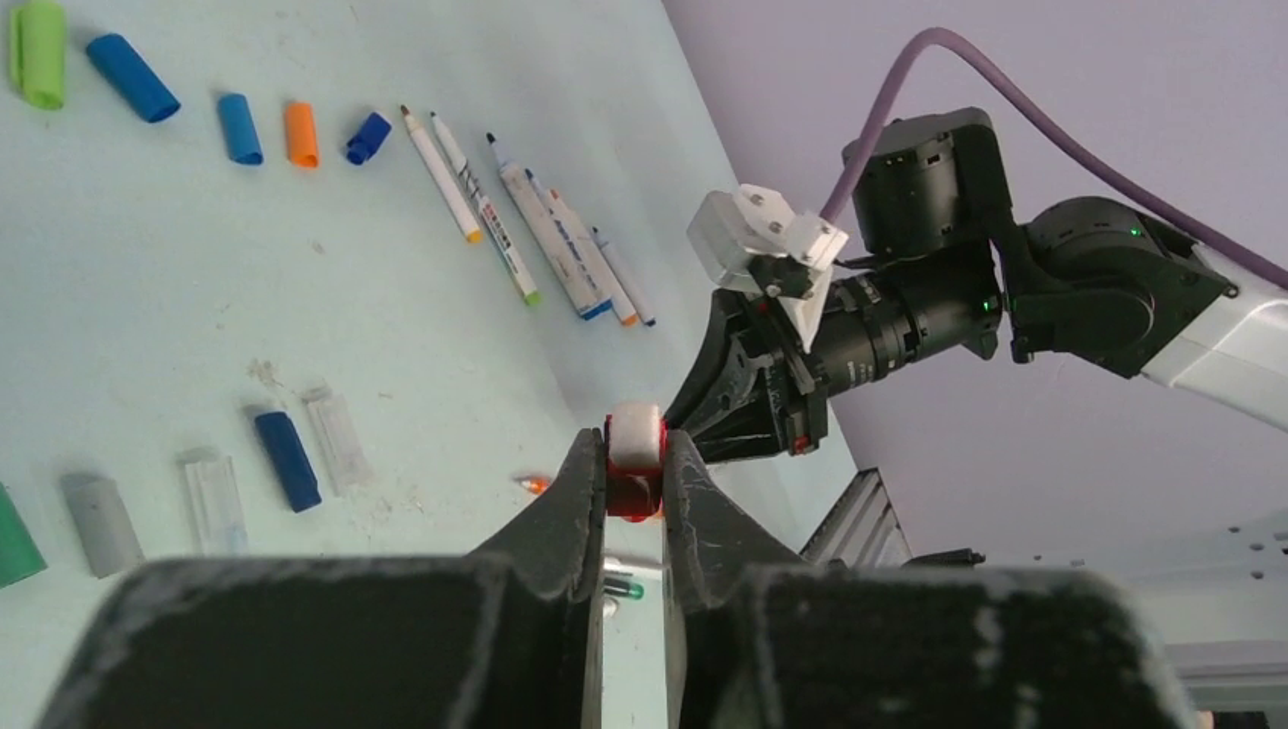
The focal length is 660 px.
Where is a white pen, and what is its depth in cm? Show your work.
Pixel: (418, 132)
Edges: (404, 105), (477, 240)
Size in the image = √((477 - 404)² + (240 - 105)²) = 153 px
Actual size ≈ 8.8 cm
Distance from the camera = focal length · actual size / size in the image = 660 · 8.8 / 153 = 38.0 cm
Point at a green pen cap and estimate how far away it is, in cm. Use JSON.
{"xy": [46, 31], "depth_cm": 24.2}
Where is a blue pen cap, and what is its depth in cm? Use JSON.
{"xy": [119, 61], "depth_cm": 25.6}
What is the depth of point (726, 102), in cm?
80.1
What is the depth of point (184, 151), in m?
0.274
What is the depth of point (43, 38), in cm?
24.0
